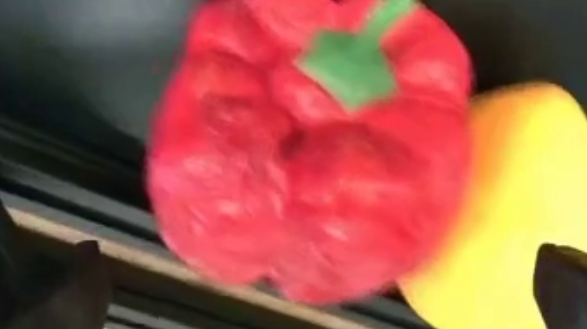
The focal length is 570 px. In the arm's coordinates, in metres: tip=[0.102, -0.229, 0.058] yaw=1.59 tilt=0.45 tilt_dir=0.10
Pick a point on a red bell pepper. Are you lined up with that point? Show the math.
Red bell pepper: pixel (305, 136)
Going straight down, the gripper lands at: (326, 263)
Gap right in the picture ≈ -0.003 m
Gap up in the picture ≈ 0.018 m
Picture right, in the arm's axes = (cos(yaw), sin(yaw)) = (cos(1.59), sin(1.59)) = (-0.019, 1.000)
Picture up, in the arm's axes = (-sin(yaw), cos(yaw)) = (-1.000, -0.019)
Move = gap right * picture right + gap up * picture up = -0.003 * (-0.019, 1.000) + 0.018 * (-1.000, -0.019) = (-0.018, -0.003) m
New position = tip + move = (0.102, -0.229) + (-0.018, -0.003) = (0.084, -0.232) m
Distance to move = sqrt((-0.018)^2 + (-0.003)^2) = 0.018 m
Lined up (within 0.02 m)? 0.018 < 0.02, so yes
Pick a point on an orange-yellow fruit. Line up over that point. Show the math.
Orange-yellow fruit: pixel (523, 227)
Going straight down, the gripper lands at: (326, 263)
Gap right in the picture ≈ 0.050 m
Gap up in the picture ≈ -0.014 m (measured in the arm's xy plane; from this camera angle, the point appears above the landing spot)
Picture right, in the arm's axes = (cos(yaw), sin(yaw)) = (cos(1.59), sin(1.59)) = (-0.019, 1.000)
Picture up, in the arm's axes = (-sin(yaw), cos(yaw)) = (-1.000, -0.019)
Move = gap right * picture right + gap up * picture up = 0.050 * (-0.019, 1.000) + (-0.014) * (-1.000, -0.019) = (0.013, 0.050) m
New position = tip + move = (0.102, -0.229) + (0.013, 0.050) = (0.115, -0.179) m
Distance to move = sqrt(0.013^2 + 0.050^2) = 0.052 m
Lined up already (within 0.02 m)? 0.052 >= 0.02, so no
